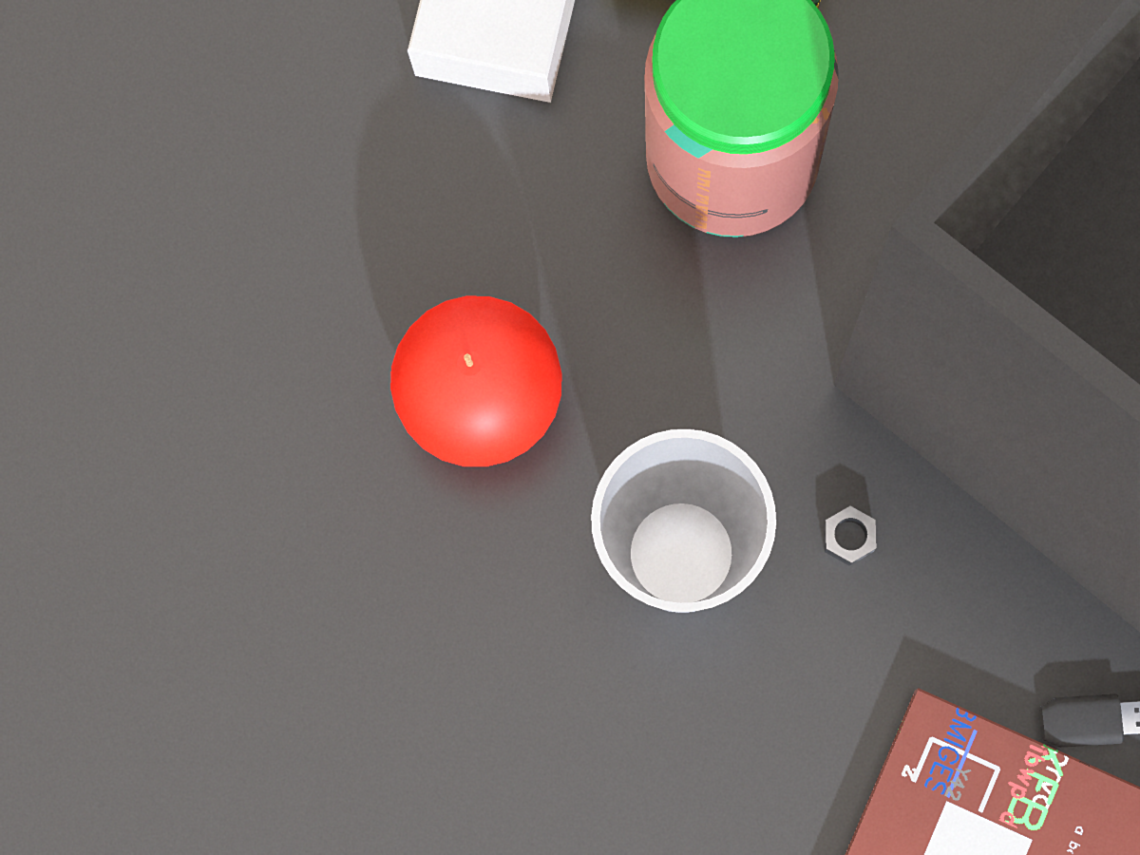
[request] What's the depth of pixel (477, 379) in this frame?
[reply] ~80.6 cm
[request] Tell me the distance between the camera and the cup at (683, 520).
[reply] ~85.0 cm
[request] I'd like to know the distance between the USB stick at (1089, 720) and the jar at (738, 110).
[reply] ~26.8 cm
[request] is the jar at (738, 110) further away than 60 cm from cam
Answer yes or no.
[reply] yes
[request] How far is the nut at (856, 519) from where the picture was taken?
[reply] ~84.2 cm
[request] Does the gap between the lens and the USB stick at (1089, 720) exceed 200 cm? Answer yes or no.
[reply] no
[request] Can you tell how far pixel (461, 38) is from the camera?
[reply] ~86.5 cm
